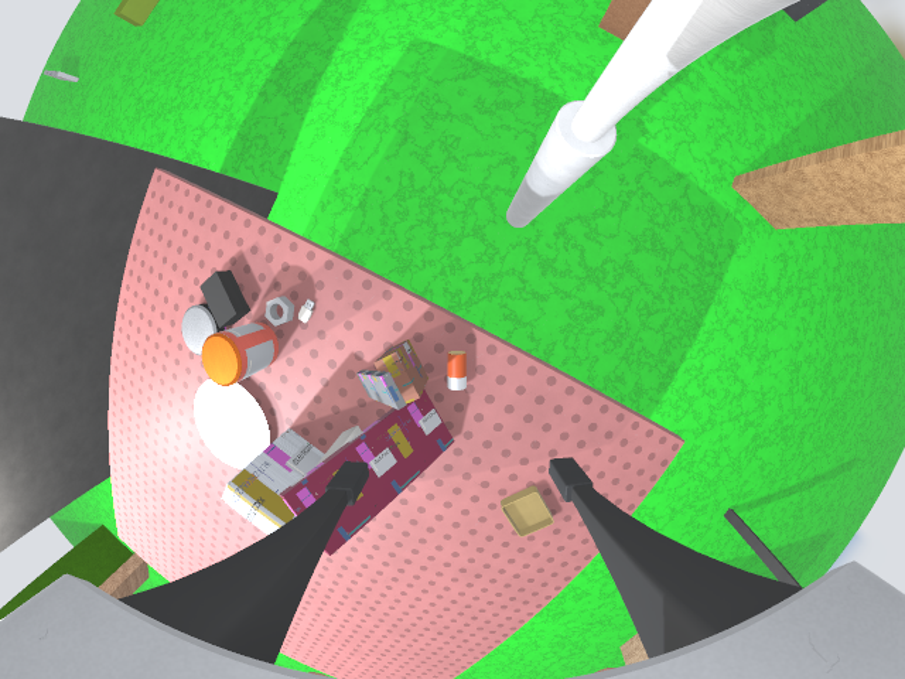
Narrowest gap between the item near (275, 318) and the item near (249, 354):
1.6 cm
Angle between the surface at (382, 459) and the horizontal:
51 degrees
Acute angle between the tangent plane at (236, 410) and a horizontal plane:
1 degree
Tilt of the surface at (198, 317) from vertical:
89 degrees
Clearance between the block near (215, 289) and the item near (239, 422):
9.1 cm
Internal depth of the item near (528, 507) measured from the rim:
1.7 cm
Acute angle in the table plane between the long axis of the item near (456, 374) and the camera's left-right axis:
89 degrees
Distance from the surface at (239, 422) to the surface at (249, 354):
19.5 cm
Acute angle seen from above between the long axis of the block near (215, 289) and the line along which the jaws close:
62 degrees
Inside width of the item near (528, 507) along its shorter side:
6.0 cm
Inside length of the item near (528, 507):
7.4 cm
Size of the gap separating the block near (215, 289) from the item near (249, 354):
1.8 cm
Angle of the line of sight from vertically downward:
11 degrees
